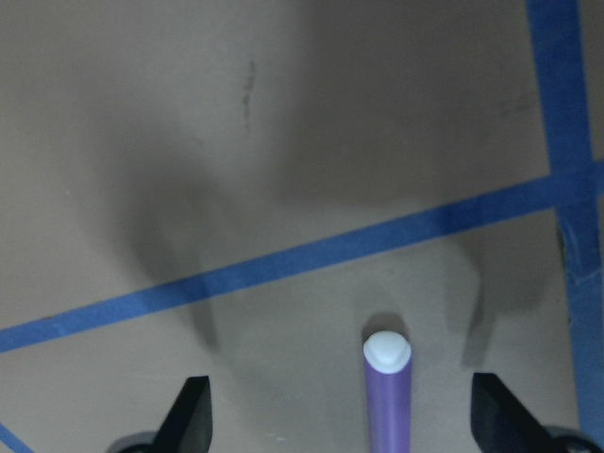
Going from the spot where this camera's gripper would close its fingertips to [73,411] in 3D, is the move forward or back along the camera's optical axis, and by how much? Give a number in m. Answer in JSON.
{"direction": "forward", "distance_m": 0.024}

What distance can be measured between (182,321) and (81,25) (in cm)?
9.4

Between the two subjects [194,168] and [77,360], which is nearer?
[194,168]

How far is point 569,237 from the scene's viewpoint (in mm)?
123

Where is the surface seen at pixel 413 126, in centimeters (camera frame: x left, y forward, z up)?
(-2.7, 11.0, 2.5)

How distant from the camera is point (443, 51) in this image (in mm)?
100

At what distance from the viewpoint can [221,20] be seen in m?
0.100

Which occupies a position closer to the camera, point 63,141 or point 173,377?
point 63,141

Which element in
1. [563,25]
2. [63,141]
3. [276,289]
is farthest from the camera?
[276,289]

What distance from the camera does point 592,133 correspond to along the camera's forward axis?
0.352 feet

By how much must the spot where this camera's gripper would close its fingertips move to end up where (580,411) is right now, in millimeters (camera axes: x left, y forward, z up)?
(-90, 1, -11)

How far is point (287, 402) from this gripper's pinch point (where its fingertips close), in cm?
2.4

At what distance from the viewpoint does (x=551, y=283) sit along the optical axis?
132mm

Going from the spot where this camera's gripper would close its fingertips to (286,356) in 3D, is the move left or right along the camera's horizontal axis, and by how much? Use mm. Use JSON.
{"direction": "left", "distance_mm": 19}

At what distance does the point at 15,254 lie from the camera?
0.463ft

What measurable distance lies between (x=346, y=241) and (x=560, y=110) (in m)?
0.063

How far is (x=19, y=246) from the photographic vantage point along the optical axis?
13.9 cm

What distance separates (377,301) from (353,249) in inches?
0.86

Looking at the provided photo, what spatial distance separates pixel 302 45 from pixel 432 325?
96mm

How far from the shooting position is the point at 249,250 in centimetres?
13.3

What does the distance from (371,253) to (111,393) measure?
0.122 metres

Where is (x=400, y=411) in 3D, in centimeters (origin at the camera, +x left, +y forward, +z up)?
(-3.4, 15.5, -6.5)

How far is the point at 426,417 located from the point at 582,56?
134 mm

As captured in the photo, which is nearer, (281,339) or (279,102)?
(279,102)

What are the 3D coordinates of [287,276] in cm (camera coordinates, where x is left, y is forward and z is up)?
(0.5, 13.8, -1.5)

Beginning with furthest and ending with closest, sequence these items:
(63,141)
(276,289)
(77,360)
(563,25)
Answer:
(77,360)
(276,289)
(63,141)
(563,25)

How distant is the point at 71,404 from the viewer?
18.2 cm
